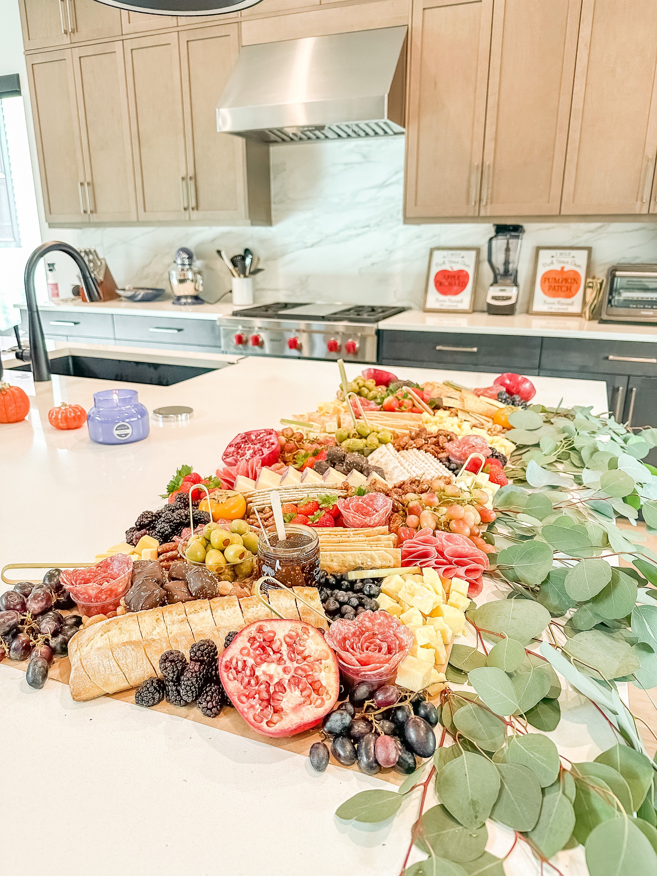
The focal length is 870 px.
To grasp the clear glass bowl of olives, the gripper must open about 0.09m.
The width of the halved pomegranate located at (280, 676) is 0.11m.
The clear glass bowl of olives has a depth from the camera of 0.99m.
